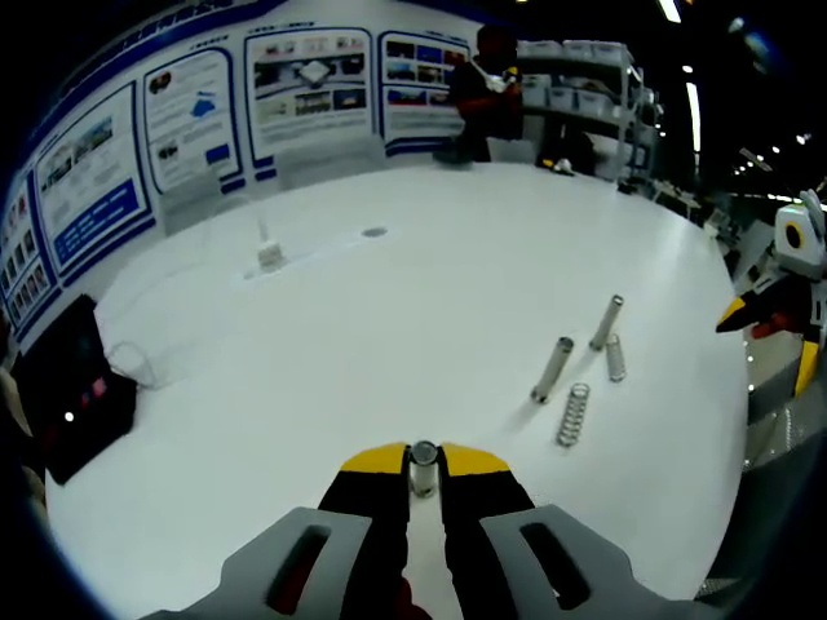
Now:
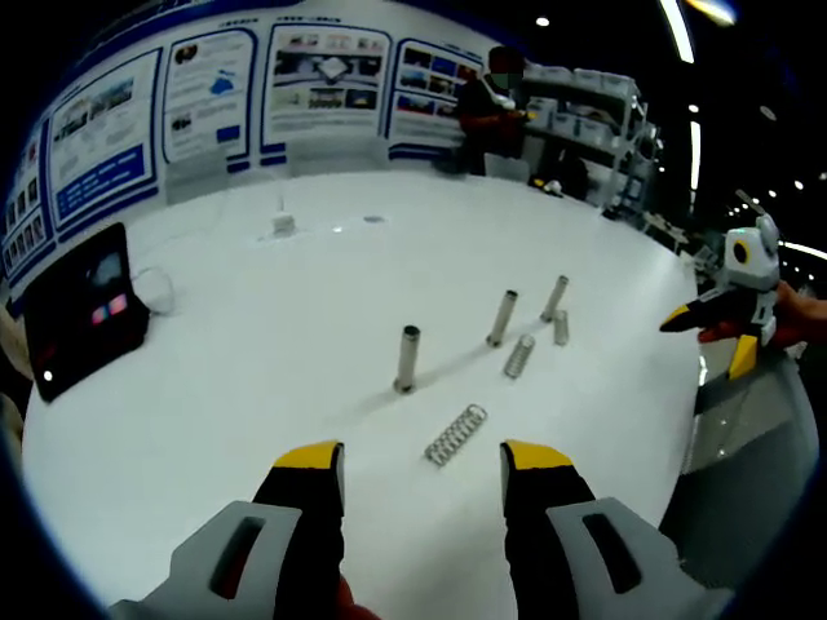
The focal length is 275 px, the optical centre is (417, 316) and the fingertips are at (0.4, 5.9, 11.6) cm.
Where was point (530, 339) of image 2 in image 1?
[582, 386]
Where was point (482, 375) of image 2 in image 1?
[531, 449]
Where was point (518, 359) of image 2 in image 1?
[573, 417]
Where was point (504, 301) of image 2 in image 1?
[556, 353]
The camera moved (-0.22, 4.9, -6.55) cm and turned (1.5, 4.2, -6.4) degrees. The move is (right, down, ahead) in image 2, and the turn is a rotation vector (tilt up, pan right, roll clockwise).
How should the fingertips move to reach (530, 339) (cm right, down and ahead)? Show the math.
Match in image 1: (582, 386)
Lens distortion: too large to triangulate
Estimated depth ≈ 24.9 cm
Right of the camera ≈ 10.9 cm
Down from the camera ≈ 2.2 cm
From the fingertips = (right, down, depth) − fingertips = (10.9, 2.2, 24.9) − (0.4, 5.9, 11.6) = (10.5, -3.7, 13.3) cm
Between the fingers? no
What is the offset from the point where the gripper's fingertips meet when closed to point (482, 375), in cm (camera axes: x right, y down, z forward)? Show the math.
Match in image 1: (531, 449)
Lens distortion: too large to triangulate
Estimated depth ≈ 22.4 cm
Right of the camera ≈ 5.5 cm
Down from the camera ≈ 5.0 cm
From the fingertips = (right, down, depth) − fingertips = (5.5, 5.0, 22.4) − (0.4, 5.9, 11.6) = (5.1, -0.9, 10.8) cm
Between the fingers? no
